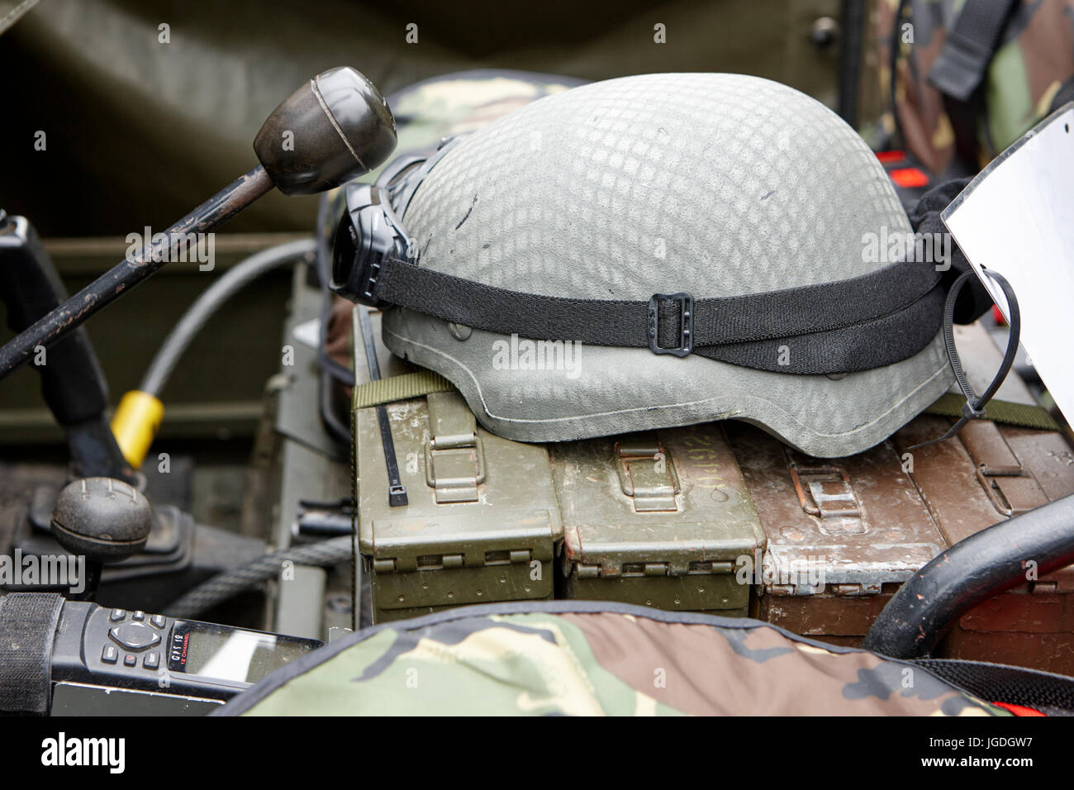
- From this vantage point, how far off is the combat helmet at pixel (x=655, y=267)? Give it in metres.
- 0.749 m.
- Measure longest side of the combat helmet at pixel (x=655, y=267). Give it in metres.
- 0.290 m.
